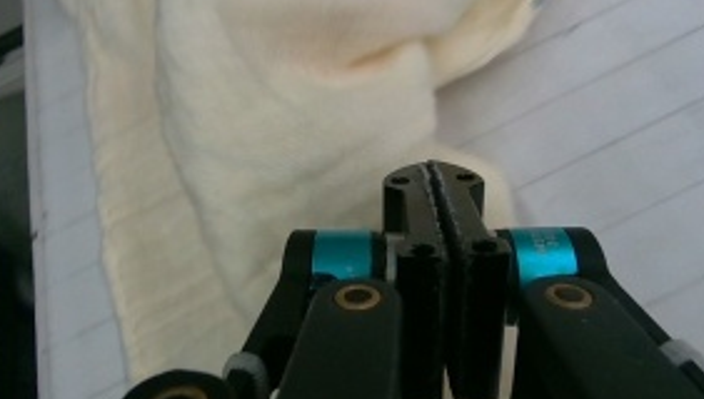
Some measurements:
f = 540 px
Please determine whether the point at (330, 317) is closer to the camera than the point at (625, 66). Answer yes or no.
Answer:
yes
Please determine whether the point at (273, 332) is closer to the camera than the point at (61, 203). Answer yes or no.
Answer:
yes
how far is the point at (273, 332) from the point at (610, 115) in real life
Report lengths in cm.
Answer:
The segment joining the point at (610, 115) and the point at (273, 332) has a length of 10.9 centimeters.
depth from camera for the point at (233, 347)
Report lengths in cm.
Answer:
The depth of the point at (233, 347) is 14.0 centimeters.
